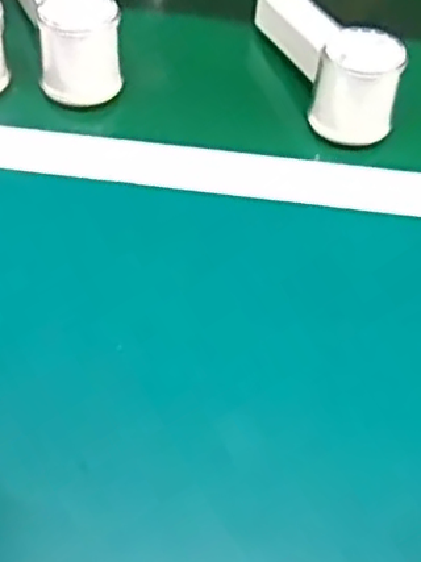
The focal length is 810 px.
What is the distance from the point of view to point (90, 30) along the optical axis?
1.817 feet

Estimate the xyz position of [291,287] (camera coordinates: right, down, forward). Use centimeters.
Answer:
(4.8, 0.4, 49.3)

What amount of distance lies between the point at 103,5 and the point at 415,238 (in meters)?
0.258

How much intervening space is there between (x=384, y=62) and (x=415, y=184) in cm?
8.3

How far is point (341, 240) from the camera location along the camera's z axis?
501mm

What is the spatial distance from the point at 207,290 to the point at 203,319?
1.9 centimetres

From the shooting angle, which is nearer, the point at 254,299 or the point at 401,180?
the point at 254,299

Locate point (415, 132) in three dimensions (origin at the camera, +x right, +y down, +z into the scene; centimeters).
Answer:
(17.8, -12.9, 73.5)

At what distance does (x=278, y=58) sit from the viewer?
651mm

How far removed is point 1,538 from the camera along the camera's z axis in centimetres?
37.2

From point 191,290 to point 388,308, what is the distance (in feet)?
0.383

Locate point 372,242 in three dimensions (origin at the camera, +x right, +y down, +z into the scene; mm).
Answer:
(98, -22, 500)

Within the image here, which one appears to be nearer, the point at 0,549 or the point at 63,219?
the point at 0,549

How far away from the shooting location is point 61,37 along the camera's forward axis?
54.9 cm

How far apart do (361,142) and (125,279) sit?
206mm

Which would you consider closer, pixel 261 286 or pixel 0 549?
pixel 0 549

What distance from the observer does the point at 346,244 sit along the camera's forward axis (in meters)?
0.500

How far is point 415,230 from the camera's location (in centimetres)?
51.1

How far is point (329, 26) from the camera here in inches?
23.29

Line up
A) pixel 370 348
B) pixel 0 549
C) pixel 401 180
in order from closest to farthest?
pixel 0 549 → pixel 370 348 → pixel 401 180

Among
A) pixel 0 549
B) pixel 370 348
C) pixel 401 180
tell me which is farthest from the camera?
pixel 401 180

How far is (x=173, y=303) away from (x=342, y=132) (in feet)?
0.619

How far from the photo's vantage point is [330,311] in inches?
19.08
